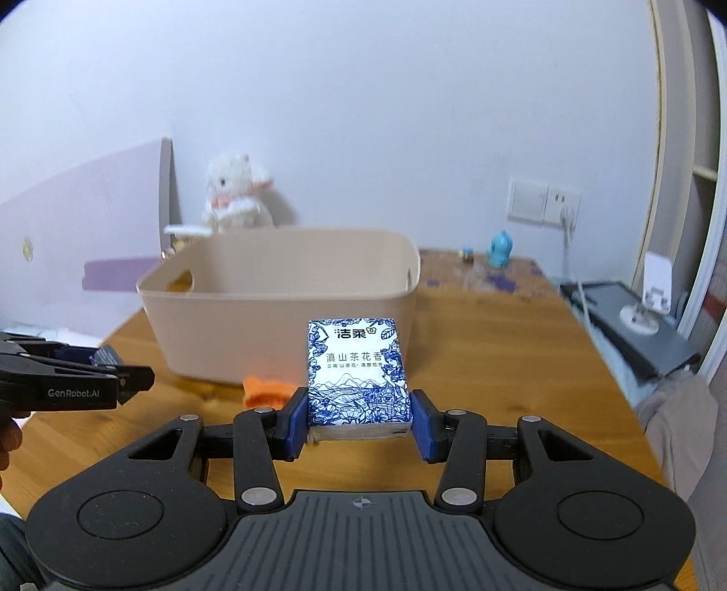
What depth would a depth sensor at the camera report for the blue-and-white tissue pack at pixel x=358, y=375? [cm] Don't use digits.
fourteen centimetres
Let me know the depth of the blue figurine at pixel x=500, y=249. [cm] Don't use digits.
sixty-four centimetres
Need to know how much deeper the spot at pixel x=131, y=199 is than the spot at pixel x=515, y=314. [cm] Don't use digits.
eighteen centimetres
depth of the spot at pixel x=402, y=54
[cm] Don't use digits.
fifty-three centimetres
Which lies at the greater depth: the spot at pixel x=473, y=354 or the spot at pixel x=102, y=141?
the spot at pixel x=102, y=141
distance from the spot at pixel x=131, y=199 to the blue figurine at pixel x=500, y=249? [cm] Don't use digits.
eighty-nine centimetres
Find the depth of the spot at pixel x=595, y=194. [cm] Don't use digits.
sixty-one centimetres
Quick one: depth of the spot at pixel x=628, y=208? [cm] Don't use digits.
sixty-one centimetres
